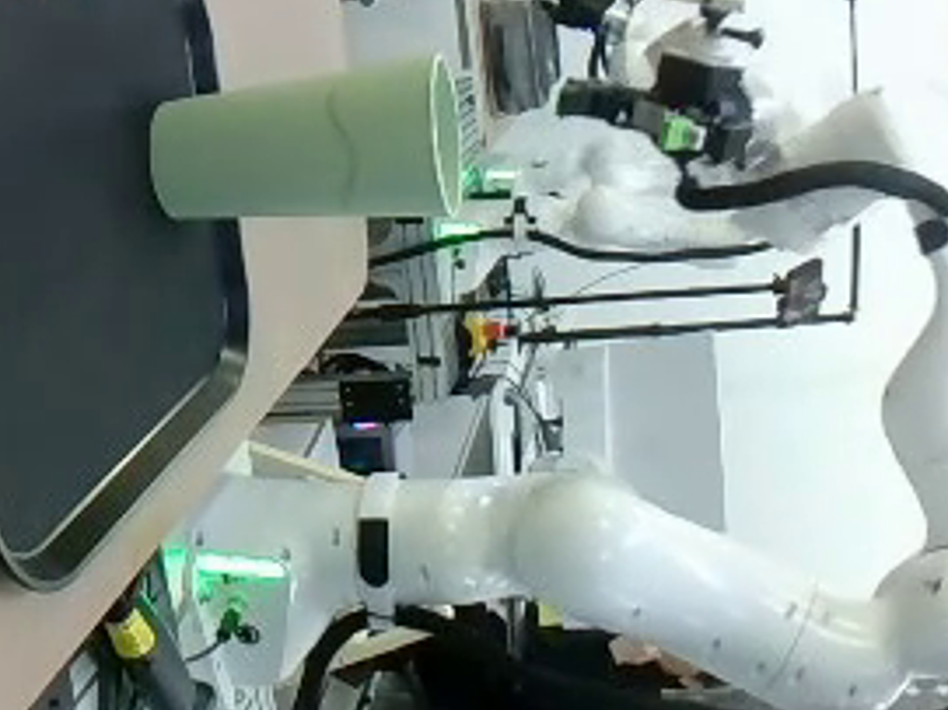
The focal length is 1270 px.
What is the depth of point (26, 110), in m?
0.537
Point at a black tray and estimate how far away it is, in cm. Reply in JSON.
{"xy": [89, 316], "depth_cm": 59.7}
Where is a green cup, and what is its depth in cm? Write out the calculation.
Location: (337, 145)
Edge pixels: (305, 80), (307, 213)
Size in pixels = √((307 − 305)² + (213 − 80)²) = 133 px
True size ≈ 6.9 cm
Depth = focal length × true size / size in pixels = 1270 × 6.9 / 133 = 65.9 cm
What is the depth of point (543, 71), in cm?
251.9
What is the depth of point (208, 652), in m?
1.042
